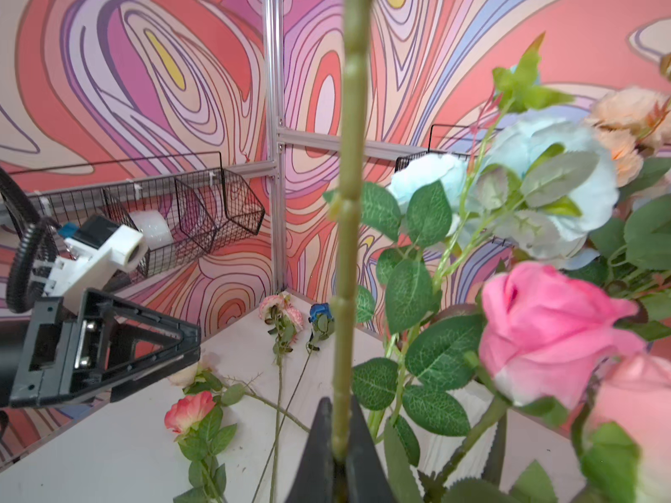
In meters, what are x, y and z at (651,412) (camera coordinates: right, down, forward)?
(0.110, 0.052, 0.097)

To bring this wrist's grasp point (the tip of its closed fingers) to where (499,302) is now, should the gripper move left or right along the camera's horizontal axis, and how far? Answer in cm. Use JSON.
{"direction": "right", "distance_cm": 6.8}

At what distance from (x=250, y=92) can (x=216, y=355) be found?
60.2cm

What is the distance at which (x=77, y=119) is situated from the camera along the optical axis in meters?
0.453

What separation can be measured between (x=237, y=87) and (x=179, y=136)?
0.600ft

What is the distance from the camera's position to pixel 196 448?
47.5cm

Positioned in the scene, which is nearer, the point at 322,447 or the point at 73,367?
the point at 322,447

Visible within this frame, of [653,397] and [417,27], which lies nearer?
[653,397]

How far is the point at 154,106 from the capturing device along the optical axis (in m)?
0.534

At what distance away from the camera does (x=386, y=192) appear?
170 mm

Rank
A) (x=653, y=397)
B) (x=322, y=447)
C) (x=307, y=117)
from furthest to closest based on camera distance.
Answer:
(x=307, y=117), (x=653, y=397), (x=322, y=447)

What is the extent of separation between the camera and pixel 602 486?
4.20 inches

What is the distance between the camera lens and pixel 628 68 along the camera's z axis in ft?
1.346

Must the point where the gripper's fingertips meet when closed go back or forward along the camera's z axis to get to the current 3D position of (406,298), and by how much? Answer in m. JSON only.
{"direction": "forward", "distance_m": 0.055}

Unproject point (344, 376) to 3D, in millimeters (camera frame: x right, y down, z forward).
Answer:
(2, 28, 67)

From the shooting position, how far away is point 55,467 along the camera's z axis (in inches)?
18.02

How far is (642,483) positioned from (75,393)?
27.8 cm

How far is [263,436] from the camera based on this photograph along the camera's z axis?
0.522 m

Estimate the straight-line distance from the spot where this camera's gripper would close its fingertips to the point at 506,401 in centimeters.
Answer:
8.4

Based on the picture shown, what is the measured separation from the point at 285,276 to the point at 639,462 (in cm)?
91.5

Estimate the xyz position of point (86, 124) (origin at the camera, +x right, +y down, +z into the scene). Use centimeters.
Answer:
(-40.6, -19.4, 46.1)

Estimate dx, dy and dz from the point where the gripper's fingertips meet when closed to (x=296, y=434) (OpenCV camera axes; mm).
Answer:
(-74, 270, 434)

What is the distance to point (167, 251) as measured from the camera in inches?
18.21

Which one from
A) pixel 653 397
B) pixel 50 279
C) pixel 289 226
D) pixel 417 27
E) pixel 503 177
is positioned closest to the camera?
pixel 653 397

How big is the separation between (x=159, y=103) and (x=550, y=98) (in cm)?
62.0

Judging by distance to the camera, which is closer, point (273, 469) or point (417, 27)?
point (273, 469)

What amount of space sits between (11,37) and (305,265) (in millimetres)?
702
